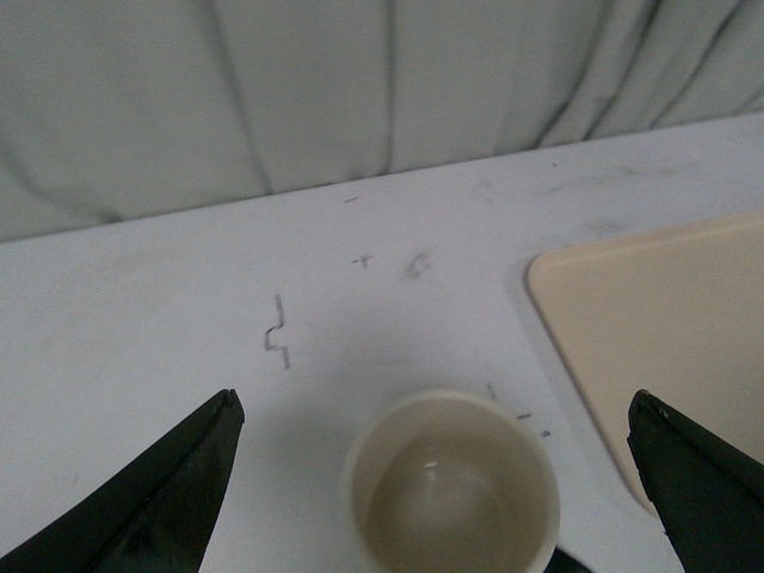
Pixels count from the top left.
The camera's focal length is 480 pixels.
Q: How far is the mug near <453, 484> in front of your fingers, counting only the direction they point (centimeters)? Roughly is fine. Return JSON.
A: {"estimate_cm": 12}
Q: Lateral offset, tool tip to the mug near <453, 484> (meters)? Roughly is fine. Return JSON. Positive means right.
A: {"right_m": 0.04}
